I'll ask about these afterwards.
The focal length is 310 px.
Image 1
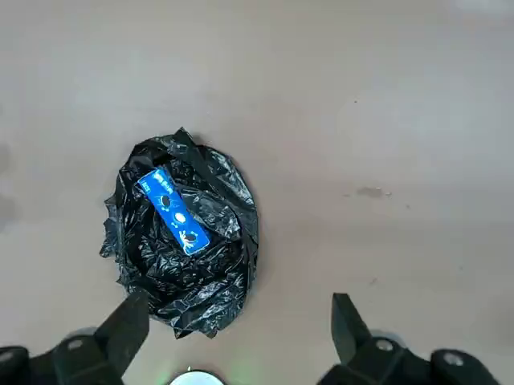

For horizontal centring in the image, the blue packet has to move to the right.
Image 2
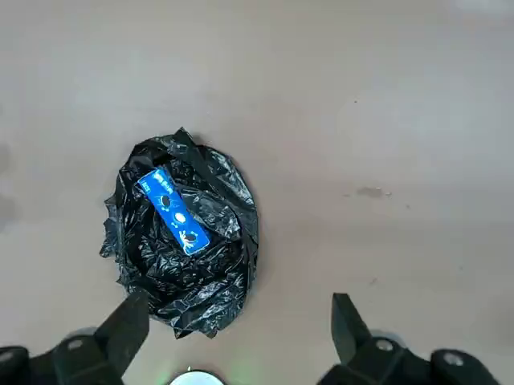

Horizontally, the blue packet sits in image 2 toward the left.
